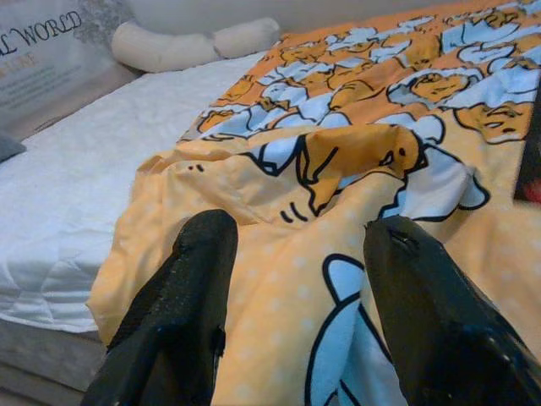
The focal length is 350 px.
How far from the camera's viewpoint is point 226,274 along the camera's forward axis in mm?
91

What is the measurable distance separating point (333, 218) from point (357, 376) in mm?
137

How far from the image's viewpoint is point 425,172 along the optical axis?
0.35 meters

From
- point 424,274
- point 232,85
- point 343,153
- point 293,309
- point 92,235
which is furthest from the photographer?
point 232,85

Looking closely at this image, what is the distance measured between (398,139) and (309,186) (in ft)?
0.35

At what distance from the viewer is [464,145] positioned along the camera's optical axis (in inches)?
17.62

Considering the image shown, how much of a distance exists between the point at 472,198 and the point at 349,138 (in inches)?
5.42

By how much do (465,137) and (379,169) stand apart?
0.18 m

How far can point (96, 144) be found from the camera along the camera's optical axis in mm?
903

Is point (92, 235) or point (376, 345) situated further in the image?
point (92, 235)

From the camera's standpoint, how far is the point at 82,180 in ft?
2.41

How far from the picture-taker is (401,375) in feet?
0.26

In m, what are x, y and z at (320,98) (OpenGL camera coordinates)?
(0.098, 0.219, -0.711)

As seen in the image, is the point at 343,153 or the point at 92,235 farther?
the point at 92,235

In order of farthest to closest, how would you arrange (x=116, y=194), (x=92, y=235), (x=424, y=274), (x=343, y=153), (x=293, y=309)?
(x=116, y=194) → (x=92, y=235) → (x=343, y=153) → (x=293, y=309) → (x=424, y=274)

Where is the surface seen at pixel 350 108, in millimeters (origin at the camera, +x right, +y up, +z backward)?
(141, 176, -632)

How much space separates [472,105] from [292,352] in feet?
1.58

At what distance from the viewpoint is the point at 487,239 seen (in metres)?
0.31

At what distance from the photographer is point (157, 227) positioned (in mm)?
380

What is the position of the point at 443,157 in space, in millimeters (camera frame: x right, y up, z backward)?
(171, 47, -346)

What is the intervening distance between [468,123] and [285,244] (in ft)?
1.13

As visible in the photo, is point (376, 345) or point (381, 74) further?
point (381, 74)

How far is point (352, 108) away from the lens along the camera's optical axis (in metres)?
0.63
